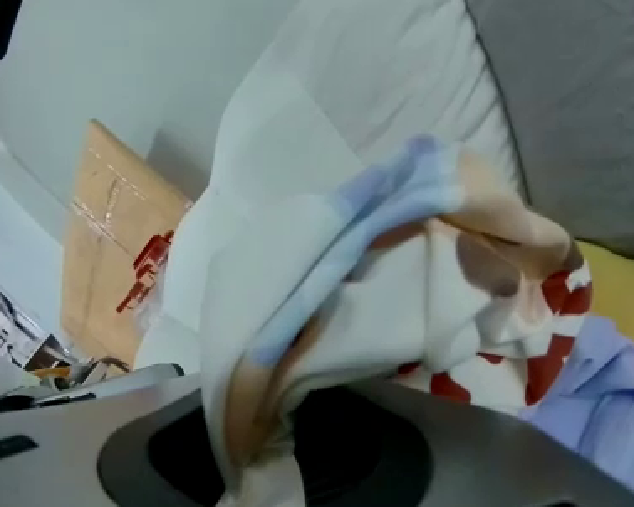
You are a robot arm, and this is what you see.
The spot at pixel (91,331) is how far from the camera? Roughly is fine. I'd estimate 1.50 m.
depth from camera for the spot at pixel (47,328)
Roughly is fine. Looks like 1.97 m.
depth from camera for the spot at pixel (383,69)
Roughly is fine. It's roughly 0.22 m from the lens.
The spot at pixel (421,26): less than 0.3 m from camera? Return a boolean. true
